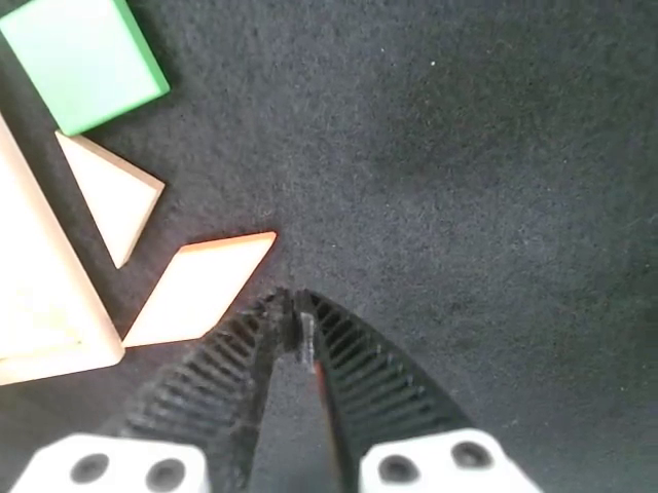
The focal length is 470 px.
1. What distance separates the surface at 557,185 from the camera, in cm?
15.4
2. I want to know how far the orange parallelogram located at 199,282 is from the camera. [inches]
6.5
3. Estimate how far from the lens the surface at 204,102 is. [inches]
5.8
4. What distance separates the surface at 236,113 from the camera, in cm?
14.8
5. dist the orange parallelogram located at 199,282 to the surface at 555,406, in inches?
6.0
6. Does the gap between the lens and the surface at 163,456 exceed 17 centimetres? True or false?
False.
